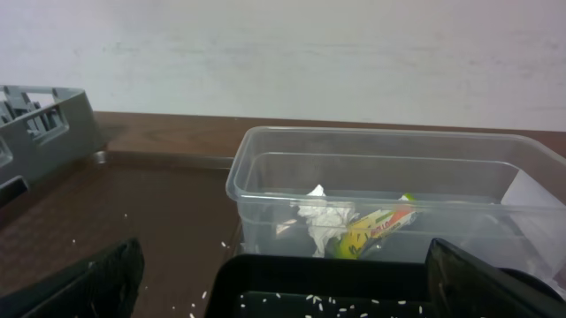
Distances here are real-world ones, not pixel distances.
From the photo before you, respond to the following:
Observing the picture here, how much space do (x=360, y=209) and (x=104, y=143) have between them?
0.490 meters

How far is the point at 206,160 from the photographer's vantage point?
450 mm

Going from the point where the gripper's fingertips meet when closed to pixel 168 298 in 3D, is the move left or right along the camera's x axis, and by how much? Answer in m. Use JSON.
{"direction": "left", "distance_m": 0.102}

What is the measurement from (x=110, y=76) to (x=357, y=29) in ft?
1.714

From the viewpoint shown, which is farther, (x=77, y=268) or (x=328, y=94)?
(x=328, y=94)

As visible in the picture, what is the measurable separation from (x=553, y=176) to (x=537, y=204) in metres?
0.034

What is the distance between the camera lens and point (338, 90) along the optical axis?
1.893 feet

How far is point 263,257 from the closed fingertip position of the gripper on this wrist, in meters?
0.165

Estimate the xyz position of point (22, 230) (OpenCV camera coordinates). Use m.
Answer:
(-0.300, 0.085, 0.330)

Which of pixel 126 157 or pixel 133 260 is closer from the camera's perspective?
pixel 133 260

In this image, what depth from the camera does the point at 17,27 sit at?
0.595 metres

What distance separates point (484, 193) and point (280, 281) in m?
0.281

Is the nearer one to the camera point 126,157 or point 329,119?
point 126,157

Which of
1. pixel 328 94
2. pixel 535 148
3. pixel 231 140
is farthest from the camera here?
pixel 328 94

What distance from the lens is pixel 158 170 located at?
442 mm

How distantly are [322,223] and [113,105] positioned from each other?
61.1 centimetres

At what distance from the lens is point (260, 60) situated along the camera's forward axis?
0.567 metres

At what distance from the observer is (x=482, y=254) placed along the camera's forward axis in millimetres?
252

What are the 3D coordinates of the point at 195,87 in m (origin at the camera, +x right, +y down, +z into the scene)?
(-0.182, -0.149, 0.611)

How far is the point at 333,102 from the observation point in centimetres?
59.1

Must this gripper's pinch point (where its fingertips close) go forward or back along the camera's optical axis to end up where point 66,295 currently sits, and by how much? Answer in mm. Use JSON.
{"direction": "back", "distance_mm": 30}

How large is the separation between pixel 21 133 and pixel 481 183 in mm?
594

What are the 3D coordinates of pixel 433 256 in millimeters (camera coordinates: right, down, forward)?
(47, 30, 87)

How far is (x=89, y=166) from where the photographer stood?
1.475 ft

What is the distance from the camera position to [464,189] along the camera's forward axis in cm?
35.8

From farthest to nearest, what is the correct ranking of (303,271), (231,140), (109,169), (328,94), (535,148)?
(328,94)
(231,140)
(109,169)
(535,148)
(303,271)

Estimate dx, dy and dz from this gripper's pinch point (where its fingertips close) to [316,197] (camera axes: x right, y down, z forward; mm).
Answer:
(29, -3, 136)
